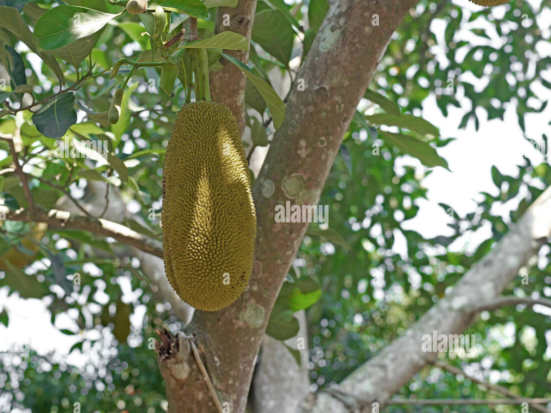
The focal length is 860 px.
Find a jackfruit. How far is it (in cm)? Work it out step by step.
Pixel: (206, 208)
Endpoints: (204, 101), (210, 310)
Apparent size = sqrt((210 - 204)**2 + (310 - 101)**2) = 209 px
True size ~ 37.9 cm
Depth = focal length * true size / apparent size = 860 * 37.9 / 209 = 156.0 cm
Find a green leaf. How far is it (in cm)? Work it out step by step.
Pixel: (68, 25)
Endpoints: (32, 35), (120, 13)
Apparent size = sqrt((120 - 32)**2 + (35 - 13)**2) = 91 px
True size ~ 16.4 cm
Depth = focal length * true size / apparent size = 860 * 16.4 / 91 = 155.0 cm
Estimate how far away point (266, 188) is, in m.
1.973
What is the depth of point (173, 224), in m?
1.540
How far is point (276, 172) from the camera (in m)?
1.969
